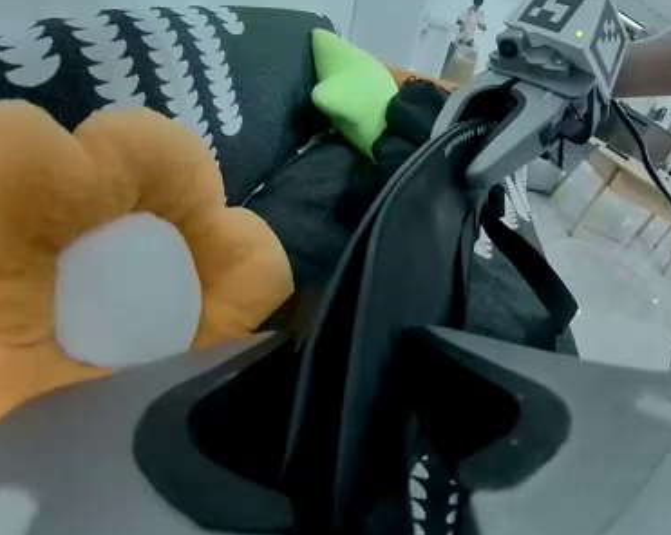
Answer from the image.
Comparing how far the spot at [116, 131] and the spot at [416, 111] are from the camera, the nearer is the spot at [116, 131].
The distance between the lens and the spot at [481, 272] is 361 mm.
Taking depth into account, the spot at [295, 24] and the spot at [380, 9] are 604 mm apart.
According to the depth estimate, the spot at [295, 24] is 393 mm from the camera.
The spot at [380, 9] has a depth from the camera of 700 mm.
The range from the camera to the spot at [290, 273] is 302 mm.
